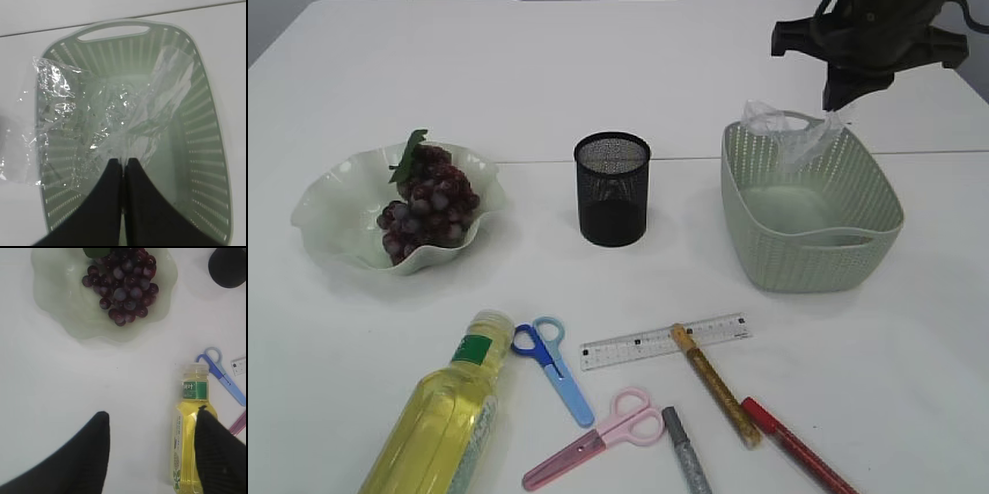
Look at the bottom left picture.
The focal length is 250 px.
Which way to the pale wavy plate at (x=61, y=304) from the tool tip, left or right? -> left
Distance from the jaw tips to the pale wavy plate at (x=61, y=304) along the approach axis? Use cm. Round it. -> 30
